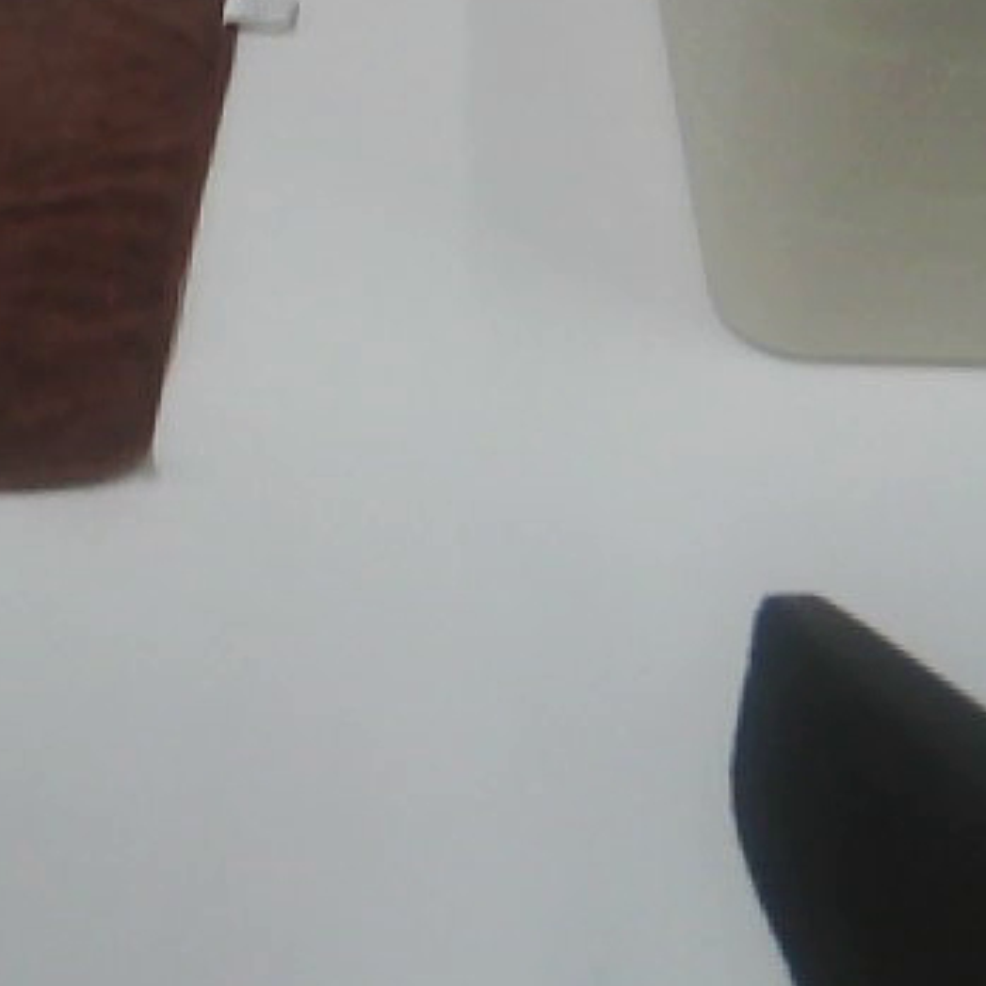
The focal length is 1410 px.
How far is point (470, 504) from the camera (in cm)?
45.1
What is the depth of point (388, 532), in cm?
44.4
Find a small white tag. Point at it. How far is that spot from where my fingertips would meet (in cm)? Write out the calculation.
Where the fingertips would meet: pixel (319, 706), depth ≈ 12.0 cm
Small white tag: pixel (264, 12), depth ≈ 64.4 cm
Ahead = object depth - fingertip depth = 64.4 - 12.0 = 52.4 cm
Right of the fingertips ≈ -2.4 cm
Down from the fingertips ≈ -18.0 cm
Distance = √(ahead² + right² + down²) = √(52.4² + (-2.4)² + (-18.0)²) = 55.5 cm
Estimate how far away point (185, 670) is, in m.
0.41
